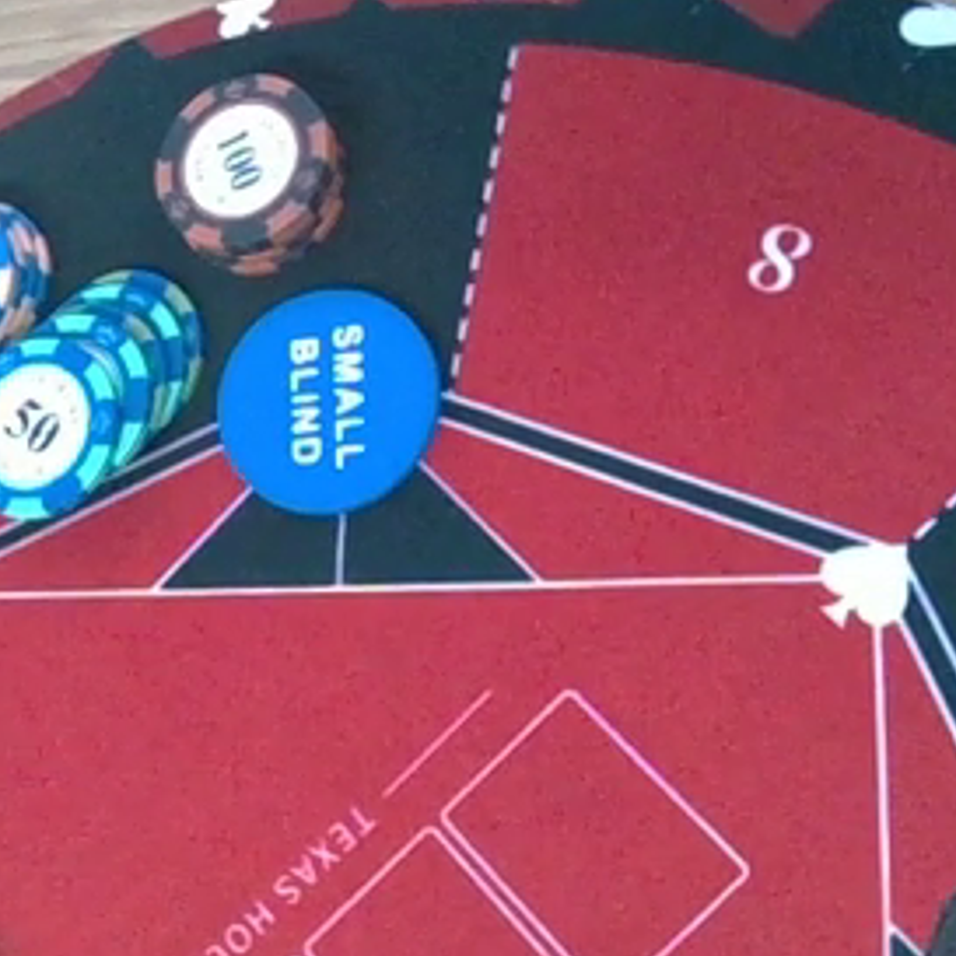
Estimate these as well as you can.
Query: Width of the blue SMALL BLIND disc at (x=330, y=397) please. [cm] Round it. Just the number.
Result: 5
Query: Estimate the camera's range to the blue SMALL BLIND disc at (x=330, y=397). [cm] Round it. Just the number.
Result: 29
